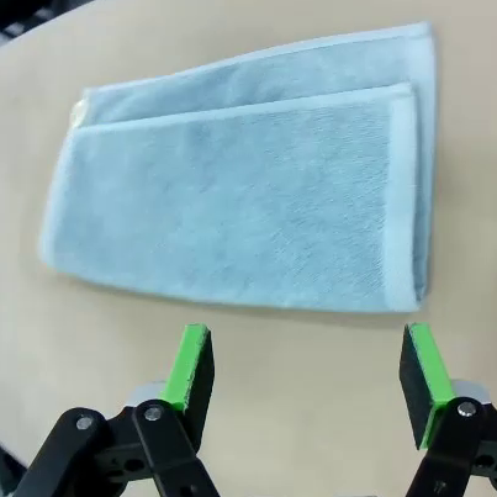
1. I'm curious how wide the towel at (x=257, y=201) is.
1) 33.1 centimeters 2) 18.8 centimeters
2)
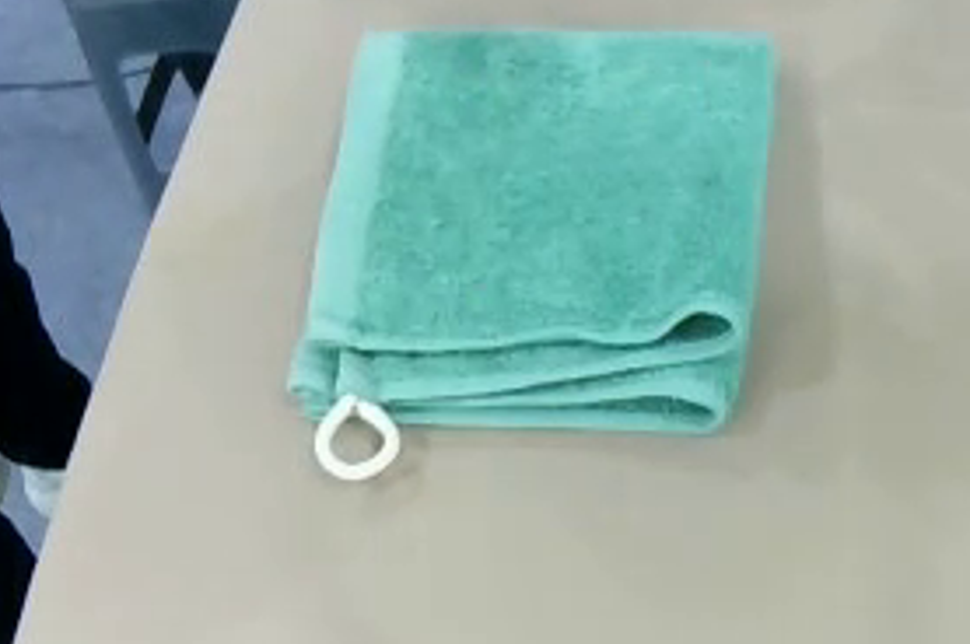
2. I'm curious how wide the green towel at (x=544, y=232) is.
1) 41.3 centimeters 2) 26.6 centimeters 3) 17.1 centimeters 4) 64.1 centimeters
3)
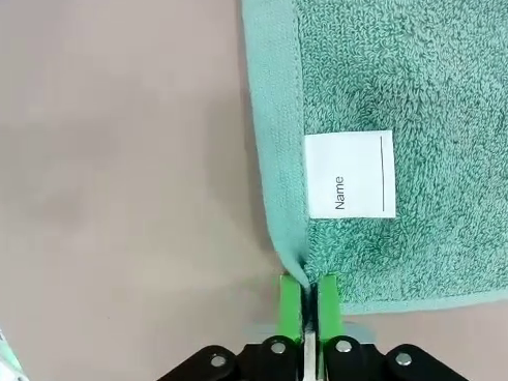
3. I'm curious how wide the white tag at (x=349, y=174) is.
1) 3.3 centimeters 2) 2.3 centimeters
1)
